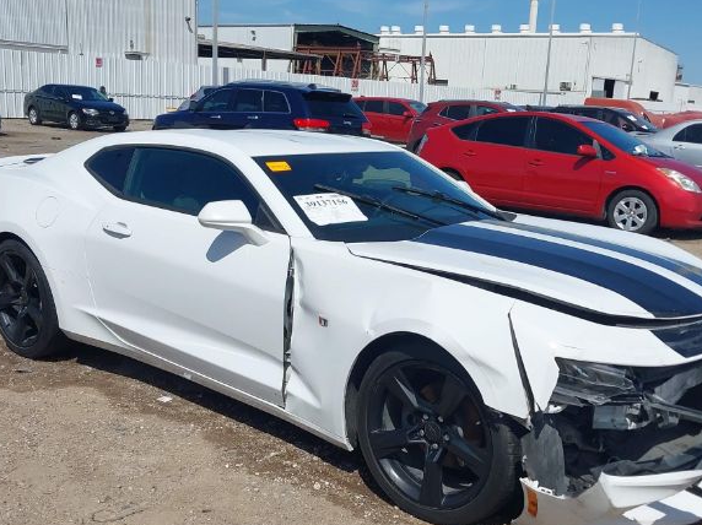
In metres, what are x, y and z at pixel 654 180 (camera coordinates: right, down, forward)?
(4.08, -1.10, 10.77)

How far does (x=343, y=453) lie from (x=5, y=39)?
38421 millimetres

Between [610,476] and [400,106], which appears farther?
[400,106]

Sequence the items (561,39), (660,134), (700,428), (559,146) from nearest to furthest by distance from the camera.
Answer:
(700,428) → (559,146) → (660,134) → (561,39)

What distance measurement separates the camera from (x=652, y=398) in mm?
2974

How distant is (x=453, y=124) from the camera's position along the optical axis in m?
12.6

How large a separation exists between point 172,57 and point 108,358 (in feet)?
131

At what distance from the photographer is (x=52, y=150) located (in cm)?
1893

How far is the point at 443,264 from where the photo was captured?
345 cm

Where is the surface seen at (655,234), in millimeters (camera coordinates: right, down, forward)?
(4300, -390, 11272)

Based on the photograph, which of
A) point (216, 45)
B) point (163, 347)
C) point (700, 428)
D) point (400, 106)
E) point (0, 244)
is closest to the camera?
point (700, 428)

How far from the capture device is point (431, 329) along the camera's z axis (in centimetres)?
320

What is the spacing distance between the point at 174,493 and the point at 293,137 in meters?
2.13

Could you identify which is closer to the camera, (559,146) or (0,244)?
(0,244)

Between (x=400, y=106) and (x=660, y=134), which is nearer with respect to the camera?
(x=660, y=134)

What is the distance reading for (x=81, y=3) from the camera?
3944cm

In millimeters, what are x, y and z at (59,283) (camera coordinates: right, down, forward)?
(-1736, 130, 4932)

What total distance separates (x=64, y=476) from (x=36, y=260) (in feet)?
5.57

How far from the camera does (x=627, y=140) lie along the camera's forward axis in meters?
11.5

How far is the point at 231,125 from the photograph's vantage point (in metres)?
16.9

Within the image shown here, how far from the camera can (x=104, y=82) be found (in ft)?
105

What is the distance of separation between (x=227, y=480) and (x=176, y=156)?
6.10 ft

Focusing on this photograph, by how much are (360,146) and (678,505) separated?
266cm
